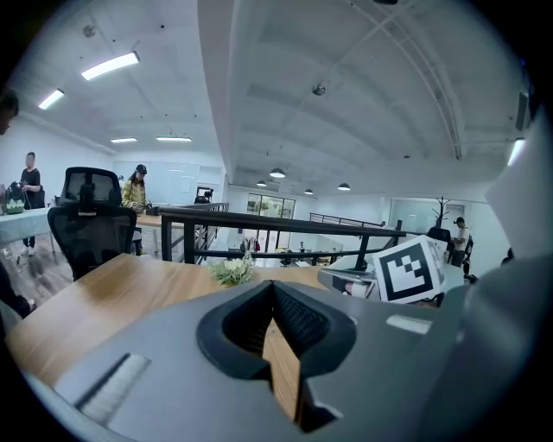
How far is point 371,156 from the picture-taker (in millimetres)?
4214

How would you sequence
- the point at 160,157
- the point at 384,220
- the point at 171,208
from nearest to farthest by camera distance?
the point at 171,208
the point at 160,157
the point at 384,220

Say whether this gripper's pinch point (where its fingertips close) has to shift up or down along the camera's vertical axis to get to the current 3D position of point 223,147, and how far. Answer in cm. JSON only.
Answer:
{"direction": "up", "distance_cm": 156.3}

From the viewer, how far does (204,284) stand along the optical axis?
45.4cm

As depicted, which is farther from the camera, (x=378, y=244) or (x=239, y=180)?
(x=239, y=180)

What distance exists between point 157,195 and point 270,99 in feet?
16.226

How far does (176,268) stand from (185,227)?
0.229 m

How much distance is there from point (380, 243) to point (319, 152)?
4.150 metres

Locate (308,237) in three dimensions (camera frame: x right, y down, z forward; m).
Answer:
(2.104, 1.189, 8.312)

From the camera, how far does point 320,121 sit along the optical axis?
121.67 inches

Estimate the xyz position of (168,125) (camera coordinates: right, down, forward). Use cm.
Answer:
(-382.5, -338.1, 325.1)

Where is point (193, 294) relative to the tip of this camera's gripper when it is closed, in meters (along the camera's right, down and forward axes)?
(-0.302, 0.215, 0.270)

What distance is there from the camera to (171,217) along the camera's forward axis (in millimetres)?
607

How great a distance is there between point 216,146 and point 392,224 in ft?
27.316

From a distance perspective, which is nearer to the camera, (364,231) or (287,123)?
(364,231)

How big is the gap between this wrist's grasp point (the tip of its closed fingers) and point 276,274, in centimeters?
59.0

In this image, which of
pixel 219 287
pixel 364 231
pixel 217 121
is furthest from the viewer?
pixel 217 121

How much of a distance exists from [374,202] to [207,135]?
299.84 inches

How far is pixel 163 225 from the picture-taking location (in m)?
0.601

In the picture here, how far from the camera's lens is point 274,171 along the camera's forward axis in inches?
163.65

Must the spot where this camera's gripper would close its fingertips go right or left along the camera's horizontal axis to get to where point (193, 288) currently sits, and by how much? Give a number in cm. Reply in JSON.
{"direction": "left", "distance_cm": 32.0}

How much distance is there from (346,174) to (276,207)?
4.057m

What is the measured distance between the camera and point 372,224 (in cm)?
511.5

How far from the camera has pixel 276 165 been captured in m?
6.547

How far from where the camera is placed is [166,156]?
391.2 cm

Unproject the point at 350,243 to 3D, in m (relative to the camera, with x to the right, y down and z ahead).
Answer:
(3.689, 1.201, 5.880)

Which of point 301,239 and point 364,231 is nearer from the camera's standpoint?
point 364,231
